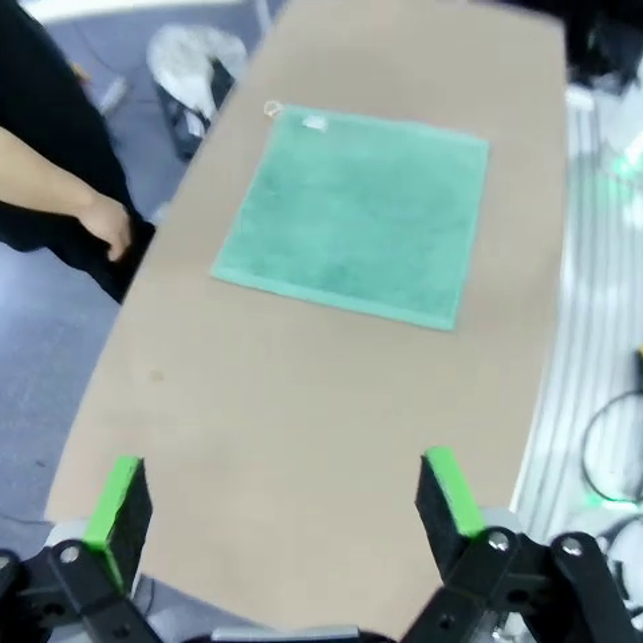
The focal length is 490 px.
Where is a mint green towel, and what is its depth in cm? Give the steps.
Position in the image: (358, 220)
Endpoints: (250, 188), (473, 235)
Size in pixels = sqrt((473 - 250)^2 + (235 - 188)^2) = 228 px
Real size ≈ 34.2 cm
Depth = focal length * real size / size in pixels = 490 * 34.2 / 228 = 73.5 cm
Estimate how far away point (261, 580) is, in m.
0.550
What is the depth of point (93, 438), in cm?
64.5
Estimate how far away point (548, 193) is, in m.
0.649
